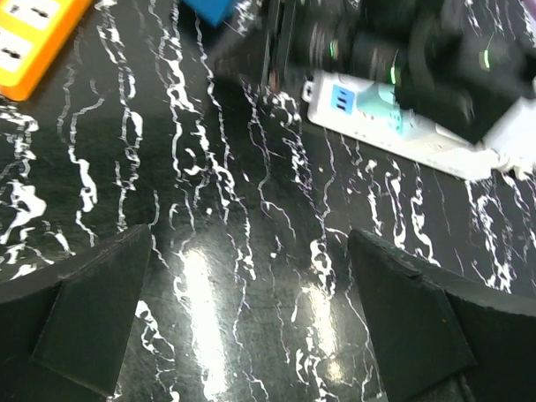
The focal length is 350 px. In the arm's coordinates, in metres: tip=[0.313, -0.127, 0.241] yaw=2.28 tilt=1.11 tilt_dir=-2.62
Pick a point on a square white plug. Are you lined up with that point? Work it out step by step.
Square white plug: at (28, 6)
Spot straight below the gripper: (173, 253)
Error right in the image: about -0.152 m
Error up in the image: about 0.221 m
Image right, in the arm's axes = (cos(yaw), sin(yaw)) = (cos(2.28), sin(2.28)) = (-0.651, 0.759)
Image up, in the arm's axes = (-sin(yaw), cos(yaw)) = (-0.759, -0.651)
Move = error right * image right + error up * image up = -0.152 * (-0.651, 0.759) + 0.221 * (-0.759, -0.651) = (-0.069, -0.259) m
New position = tip + move = (0.313, -0.127) + (-0.069, -0.259) = (0.244, -0.386) m
Distance to move = sqrt((-0.069)^2 + (-0.259)^2) = 0.268 m
Lined up (within 0.02 m)? 0.268 >= 0.02, so no
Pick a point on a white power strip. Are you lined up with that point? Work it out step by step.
White power strip: at (356, 108)
Spot straight below the gripper: (173, 253)
Error right in the image: about 0.213 m
Error up in the image: about 0.185 m
Image right, in the arm's axes = (cos(yaw), sin(yaw)) = (cos(2.28), sin(2.28)) = (-0.651, 0.759)
Image up, in the arm's axes = (-sin(yaw), cos(yaw)) = (-0.759, -0.651)
Move = error right * image right + error up * image up = 0.213 * (-0.651, 0.759) + 0.185 * (-0.759, -0.651) = (-0.279, 0.041) m
New position = tip + move = (0.313, -0.127) + (-0.279, 0.041) = (0.034, -0.086) m
Distance to move = sqrt((-0.279)^2 + 0.041^2) = 0.282 m
Lined up (within 0.02 m)? 0.282 >= 0.02, so no
